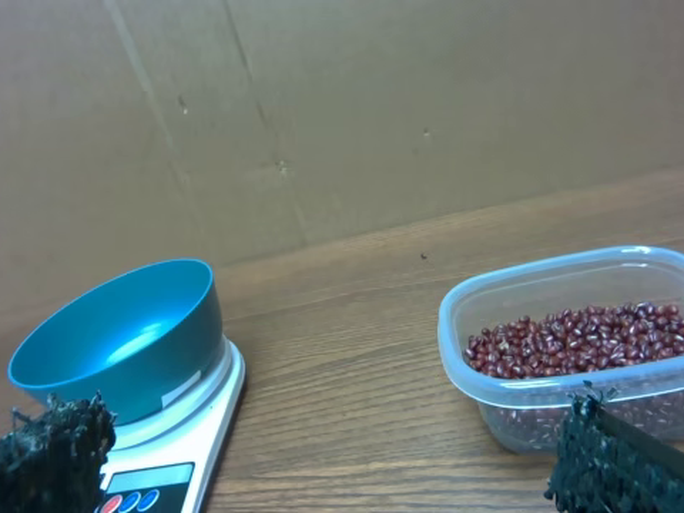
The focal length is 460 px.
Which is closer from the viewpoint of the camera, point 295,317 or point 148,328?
point 148,328

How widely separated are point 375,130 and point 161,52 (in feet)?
0.918

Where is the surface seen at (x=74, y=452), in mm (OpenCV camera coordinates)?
(-47, 35, 81)

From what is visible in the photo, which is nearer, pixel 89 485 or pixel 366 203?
pixel 89 485

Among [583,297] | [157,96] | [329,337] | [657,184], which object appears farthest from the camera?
[157,96]

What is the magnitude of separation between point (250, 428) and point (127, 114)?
1.480 ft

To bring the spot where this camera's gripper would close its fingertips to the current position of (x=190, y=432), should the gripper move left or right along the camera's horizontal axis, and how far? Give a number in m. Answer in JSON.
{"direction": "left", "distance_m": 0.113}

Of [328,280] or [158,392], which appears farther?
[328,280]

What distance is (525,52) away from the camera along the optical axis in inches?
20.44

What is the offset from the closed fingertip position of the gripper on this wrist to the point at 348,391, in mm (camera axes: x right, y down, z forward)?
(6, 74, 279)

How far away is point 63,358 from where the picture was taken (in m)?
0.403

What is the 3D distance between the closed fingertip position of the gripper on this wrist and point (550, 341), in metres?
0.245

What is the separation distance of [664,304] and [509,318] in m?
0.096

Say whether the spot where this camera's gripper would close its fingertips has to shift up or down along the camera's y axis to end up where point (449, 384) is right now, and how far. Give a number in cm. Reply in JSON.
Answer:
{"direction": "down", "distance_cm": 6.2}

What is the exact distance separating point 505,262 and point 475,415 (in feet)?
0.658

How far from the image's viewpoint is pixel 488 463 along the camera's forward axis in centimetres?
28.2

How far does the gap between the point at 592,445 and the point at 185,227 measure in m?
0.646

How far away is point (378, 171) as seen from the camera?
600mm

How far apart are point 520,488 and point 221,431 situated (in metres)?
0.212

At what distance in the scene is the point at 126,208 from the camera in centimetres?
66.4

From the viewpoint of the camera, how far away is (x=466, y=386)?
251 mm

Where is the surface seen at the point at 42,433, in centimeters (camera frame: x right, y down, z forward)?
(-4.8, 2.8, 7.3)

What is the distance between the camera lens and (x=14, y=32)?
571mm

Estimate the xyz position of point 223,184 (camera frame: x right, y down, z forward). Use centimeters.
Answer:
(-16.3, -9.8, 63.1)

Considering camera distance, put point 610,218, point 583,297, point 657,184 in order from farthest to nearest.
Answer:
point 657,184 > point 610,218 > point 583,297

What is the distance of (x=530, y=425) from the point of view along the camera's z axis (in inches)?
9.79

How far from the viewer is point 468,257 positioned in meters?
0.505
